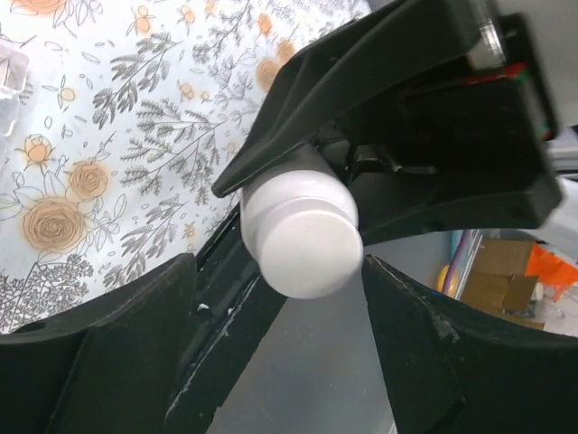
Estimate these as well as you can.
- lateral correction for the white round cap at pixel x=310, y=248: right
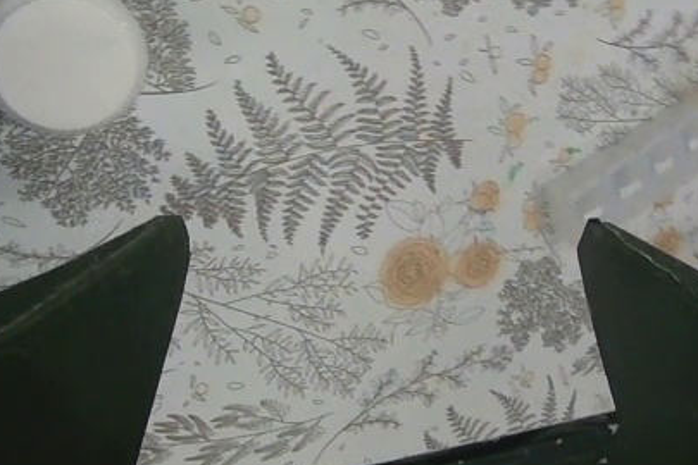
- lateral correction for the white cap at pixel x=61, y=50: left
